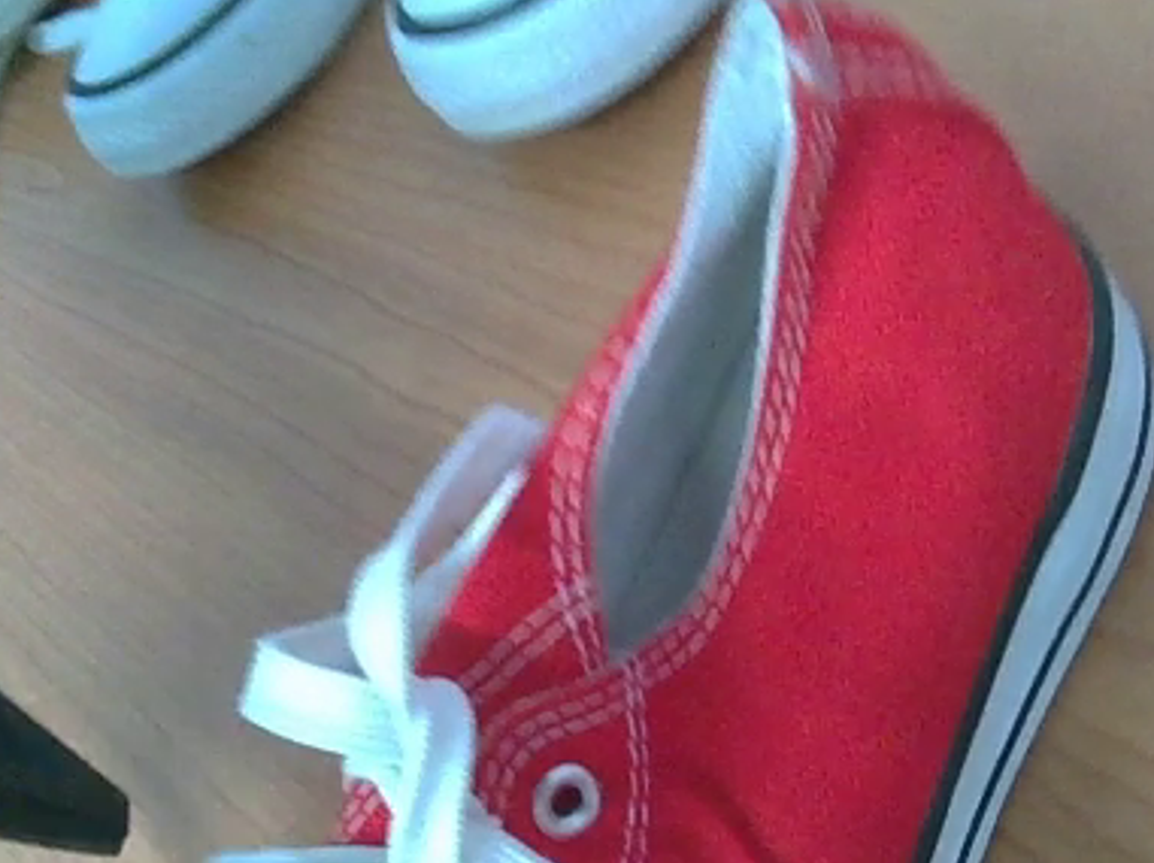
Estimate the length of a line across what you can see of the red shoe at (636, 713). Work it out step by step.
Real span ≈ 8.9 cm
Edges: (350, 602), (982, 849)
Apparent span = √((982 − 350)² + (849 − 602)²) = 679 px
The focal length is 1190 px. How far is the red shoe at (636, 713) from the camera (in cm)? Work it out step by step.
Distance = focal length × real span ÷ apparent span = 1190 × 8.9 ÷ 679 = 15.6 cm
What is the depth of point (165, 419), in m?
0.310
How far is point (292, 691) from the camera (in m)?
0.146
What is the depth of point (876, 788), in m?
0.144
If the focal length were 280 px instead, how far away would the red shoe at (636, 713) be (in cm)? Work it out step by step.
Distance = focal length × real span ÷ apparent span = 280 × 8.9 ÷ 679 = 3.7 cm
